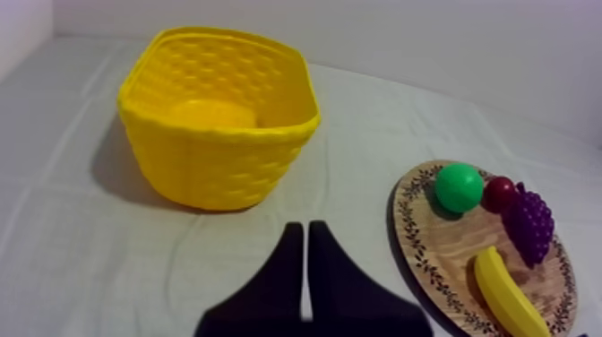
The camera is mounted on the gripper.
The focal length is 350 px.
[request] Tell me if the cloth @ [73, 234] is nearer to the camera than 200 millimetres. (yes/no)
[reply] no
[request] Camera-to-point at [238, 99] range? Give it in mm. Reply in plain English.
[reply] 493 millimetres.
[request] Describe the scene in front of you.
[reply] A yellow basket stands on a white surface, and to the right is a round wooden board with a dark leafy pattern around its rim. On the board are a green ball-shaped item, a small dark red round item, a bunch of purple grapes and a banana. The dark fingers of the gripper reach in from the bottom of the view.
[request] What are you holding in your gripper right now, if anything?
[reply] Nothing
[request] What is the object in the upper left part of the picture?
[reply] It is a yellow basket with a woven-looking texture.
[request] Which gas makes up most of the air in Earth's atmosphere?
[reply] Nitrogen
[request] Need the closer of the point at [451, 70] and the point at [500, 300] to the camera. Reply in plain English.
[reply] The closer one is the point at [500, 300].
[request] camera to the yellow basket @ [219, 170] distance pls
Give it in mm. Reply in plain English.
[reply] That's 308 millimetres.
